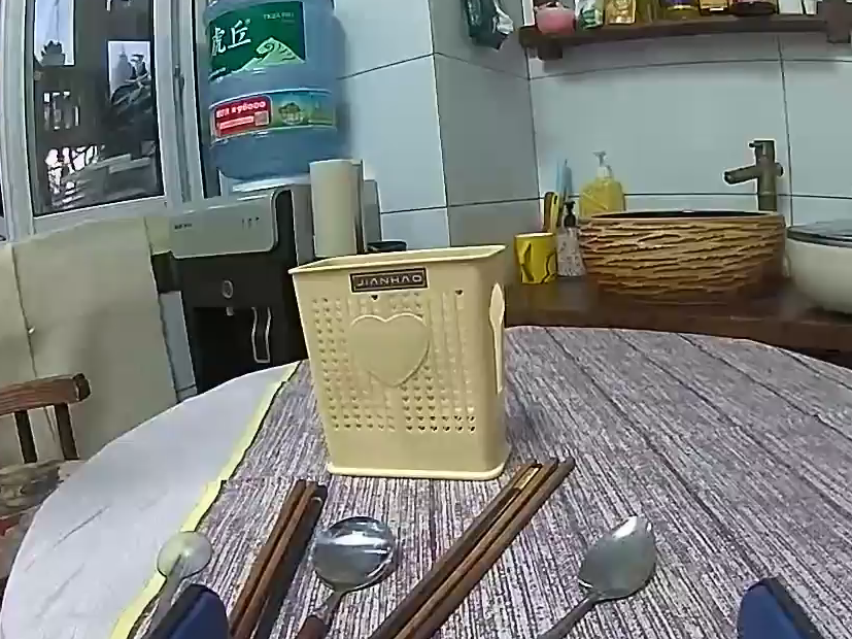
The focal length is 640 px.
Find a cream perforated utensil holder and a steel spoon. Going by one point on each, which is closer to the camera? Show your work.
Cream perforated utensil holder: pixel (402, 367), depth ≈ 41.8 cm
Steel spoon: pixel (564, 618), depth ≈ 28.0 cm
Comparison: 28.0 < 41.8
Answer: steel spoon
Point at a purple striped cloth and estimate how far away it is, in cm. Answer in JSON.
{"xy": [686, 460], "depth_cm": 43.7}
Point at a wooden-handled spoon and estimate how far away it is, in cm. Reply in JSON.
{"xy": [315, 627], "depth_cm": 28.4}
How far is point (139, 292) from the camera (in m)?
1.092
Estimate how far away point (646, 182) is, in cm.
130.1
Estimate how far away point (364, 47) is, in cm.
109.1
